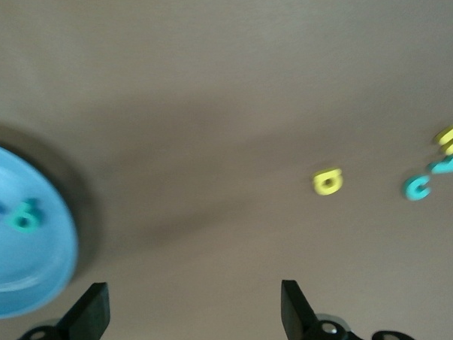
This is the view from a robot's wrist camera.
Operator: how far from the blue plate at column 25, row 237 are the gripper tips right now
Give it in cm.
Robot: Approximately 22.5 centimetres.
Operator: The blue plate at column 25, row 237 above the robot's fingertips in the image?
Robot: Yes.
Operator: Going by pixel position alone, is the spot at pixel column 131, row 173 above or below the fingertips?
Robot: Above.
